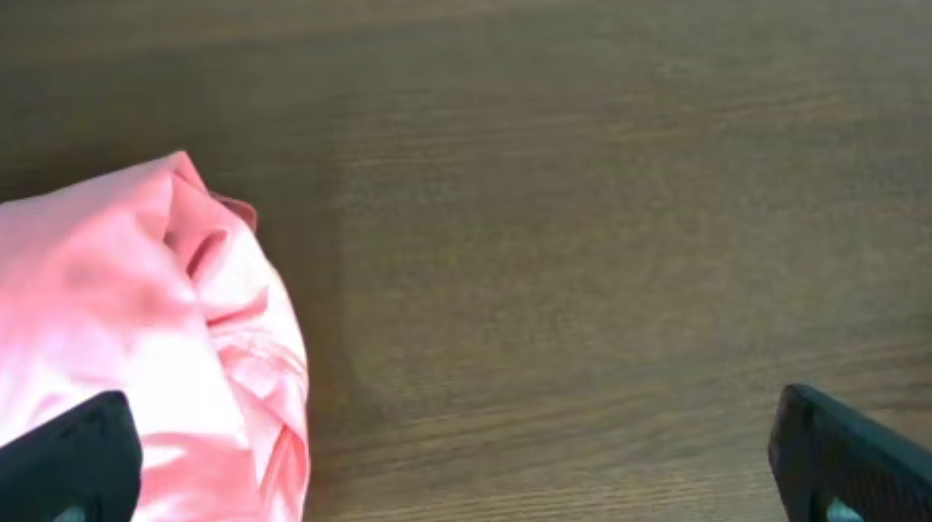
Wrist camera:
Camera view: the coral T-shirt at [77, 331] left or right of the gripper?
Left
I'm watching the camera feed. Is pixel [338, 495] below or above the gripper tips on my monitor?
Below
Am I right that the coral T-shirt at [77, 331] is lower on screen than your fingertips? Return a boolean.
False
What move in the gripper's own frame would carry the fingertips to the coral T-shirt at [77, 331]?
145 millimetres left, 85 millimetres down, 129 millimetres forward
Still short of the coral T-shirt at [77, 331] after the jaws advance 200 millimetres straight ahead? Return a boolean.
False
